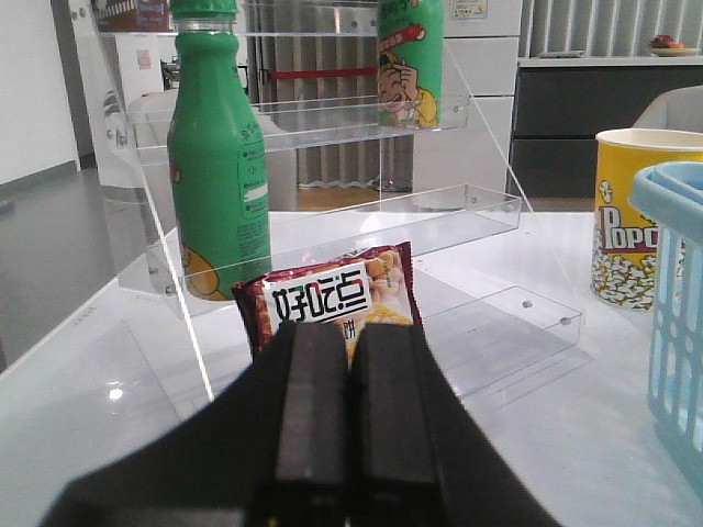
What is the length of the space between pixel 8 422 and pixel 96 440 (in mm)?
81

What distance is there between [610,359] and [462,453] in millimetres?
478

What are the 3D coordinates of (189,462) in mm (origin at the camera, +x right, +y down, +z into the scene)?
(-20, 28, 67)

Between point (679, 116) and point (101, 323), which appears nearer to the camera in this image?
point (101, 323)

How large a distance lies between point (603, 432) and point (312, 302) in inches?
9.32

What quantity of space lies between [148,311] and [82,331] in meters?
0.07

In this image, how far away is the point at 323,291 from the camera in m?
0.37

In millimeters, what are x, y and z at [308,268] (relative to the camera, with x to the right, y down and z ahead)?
(-31, 20, 373)

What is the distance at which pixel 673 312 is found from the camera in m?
0.35

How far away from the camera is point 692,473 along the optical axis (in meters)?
0.35

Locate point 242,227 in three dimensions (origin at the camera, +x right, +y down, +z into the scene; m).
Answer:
(-0.076, -0.008, 0.373)

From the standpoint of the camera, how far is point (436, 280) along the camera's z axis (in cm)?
66.6

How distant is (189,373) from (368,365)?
0.42m

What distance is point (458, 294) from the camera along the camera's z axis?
0.63 m

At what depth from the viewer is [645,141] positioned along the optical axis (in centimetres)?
58.3

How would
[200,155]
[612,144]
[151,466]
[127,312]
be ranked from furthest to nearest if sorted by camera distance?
[127,312] > [612,144] > [200,155] > [151,466]

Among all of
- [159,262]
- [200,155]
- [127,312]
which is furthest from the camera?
[127,312]

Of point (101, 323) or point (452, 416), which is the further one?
point (101, 323)

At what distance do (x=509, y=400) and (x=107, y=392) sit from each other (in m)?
0.33

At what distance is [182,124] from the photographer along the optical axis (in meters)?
0.35

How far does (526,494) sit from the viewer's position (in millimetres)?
70

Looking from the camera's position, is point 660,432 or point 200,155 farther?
point 660,432

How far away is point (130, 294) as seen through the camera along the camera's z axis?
2.076 feet
